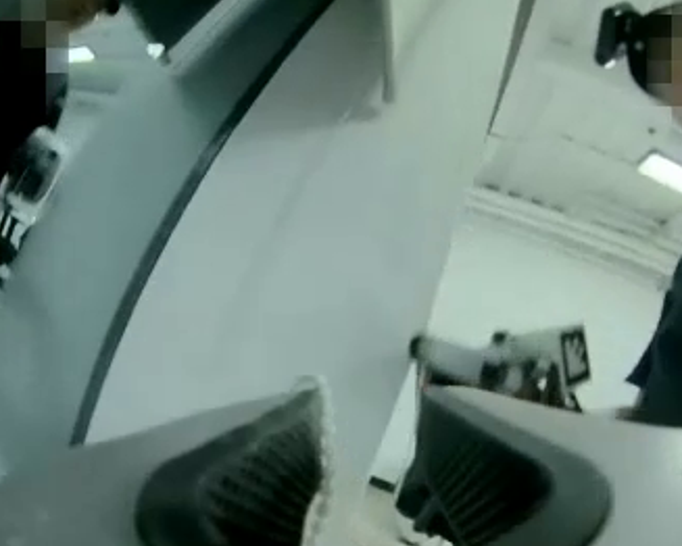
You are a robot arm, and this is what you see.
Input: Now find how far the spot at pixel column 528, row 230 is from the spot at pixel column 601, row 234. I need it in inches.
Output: Approx. 23.8 in.
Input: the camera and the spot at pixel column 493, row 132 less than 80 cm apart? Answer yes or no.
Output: No.
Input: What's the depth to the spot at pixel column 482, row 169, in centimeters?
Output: Approx. 220.0 cm.
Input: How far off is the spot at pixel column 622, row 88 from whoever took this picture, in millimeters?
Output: Approx. 1044 mm.
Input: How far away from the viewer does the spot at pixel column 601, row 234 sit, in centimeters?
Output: Approx. 201.1 cm.
